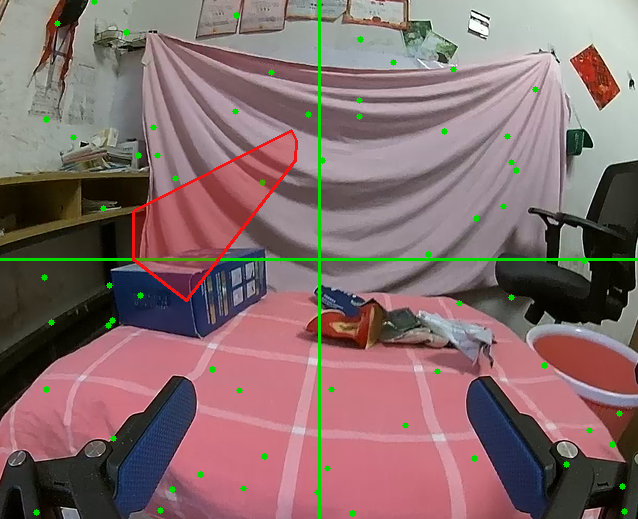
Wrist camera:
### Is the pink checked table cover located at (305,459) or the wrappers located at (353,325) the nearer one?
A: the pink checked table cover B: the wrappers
A

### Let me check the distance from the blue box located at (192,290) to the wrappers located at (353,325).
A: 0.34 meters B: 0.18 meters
B

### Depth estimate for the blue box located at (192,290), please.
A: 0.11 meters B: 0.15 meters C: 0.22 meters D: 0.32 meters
D

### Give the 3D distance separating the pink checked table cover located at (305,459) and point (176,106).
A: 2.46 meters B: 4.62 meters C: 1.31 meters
C

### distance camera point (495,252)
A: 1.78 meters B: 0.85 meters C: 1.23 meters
C

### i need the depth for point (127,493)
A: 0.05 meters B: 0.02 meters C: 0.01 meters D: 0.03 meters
A

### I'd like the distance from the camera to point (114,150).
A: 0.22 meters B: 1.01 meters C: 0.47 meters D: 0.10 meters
B

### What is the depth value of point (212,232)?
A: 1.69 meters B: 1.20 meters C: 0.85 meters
B

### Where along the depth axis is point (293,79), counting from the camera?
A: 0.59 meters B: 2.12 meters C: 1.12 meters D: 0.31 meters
C

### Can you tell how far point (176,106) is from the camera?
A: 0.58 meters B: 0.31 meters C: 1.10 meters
C

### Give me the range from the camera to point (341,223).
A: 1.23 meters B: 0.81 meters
A

